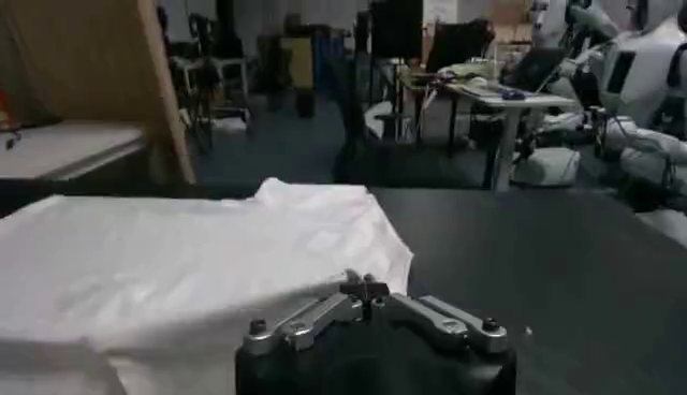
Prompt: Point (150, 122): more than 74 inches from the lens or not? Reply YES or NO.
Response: NO

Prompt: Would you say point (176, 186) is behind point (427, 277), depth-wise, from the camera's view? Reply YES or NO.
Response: YES

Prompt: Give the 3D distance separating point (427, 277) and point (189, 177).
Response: 41.7 inches

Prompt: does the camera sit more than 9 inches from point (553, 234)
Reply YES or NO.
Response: YES

